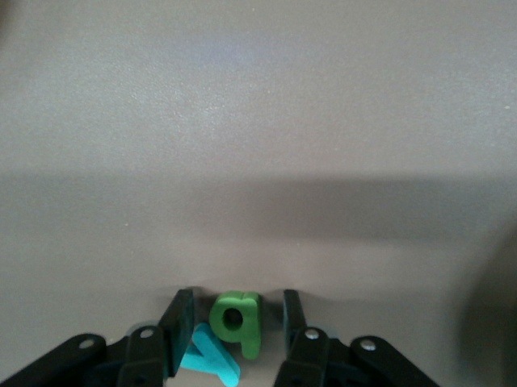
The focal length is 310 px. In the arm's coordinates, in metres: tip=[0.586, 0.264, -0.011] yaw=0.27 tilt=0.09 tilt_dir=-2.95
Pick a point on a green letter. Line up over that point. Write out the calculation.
Green letter: pixel (237, 321)
Spot straight below the gripper: (239, 308)
Gap right in the picture ≈ 0.000 m
Gap up in the picture ≈ -0.003 m
Picture right, in the arm's axes = (cos(yaw), sin(yaw)) = (cos(0.27), sin(0.27)) = (0.964, 0.267)
Picture up, in the arm's axes = (-sin(yaw), cos(yaw)) = (-0.267, 0.964)
Move = gap right * picture right + gap up * picture up = 0.000 * (0.964, 0.267) + (-0.003) * (-0.267, 0.964) = (0.001, -0.003) m
New position = tip + move = (0.586, 0.264) + (0.001, -0.003) = (0.587, 0.261) m
Distance to move = sqrt(0.001^2 + (-0.003)^2) = 0.003 m
Lined up before the move (within 0.02 m)? 0.003 < 0.02, so yes
